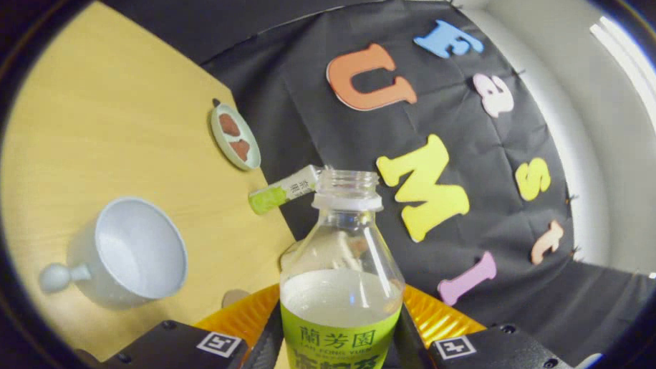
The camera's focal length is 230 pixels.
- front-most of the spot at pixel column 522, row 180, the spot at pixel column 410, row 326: The spot at pixel column 410, row 326
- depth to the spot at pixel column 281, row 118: 0.737 m
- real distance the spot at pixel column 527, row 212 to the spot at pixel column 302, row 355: 1.168 m
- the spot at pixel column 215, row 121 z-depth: 0.480 m
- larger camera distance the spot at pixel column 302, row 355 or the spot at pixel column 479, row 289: The spot at pixel column 479, row 289
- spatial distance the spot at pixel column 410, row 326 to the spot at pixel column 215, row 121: 0.558 m
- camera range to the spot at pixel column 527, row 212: 0.770 m
